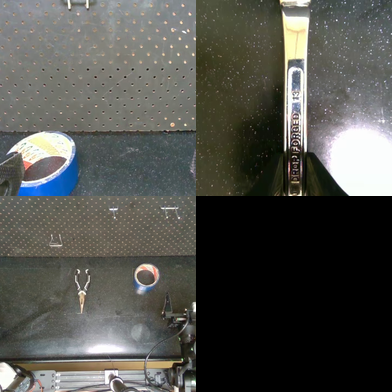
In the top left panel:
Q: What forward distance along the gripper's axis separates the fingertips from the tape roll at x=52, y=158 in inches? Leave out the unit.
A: 4.9
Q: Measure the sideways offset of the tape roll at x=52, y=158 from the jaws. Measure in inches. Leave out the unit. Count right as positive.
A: -3.5
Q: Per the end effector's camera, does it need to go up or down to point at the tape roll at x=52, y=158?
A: down
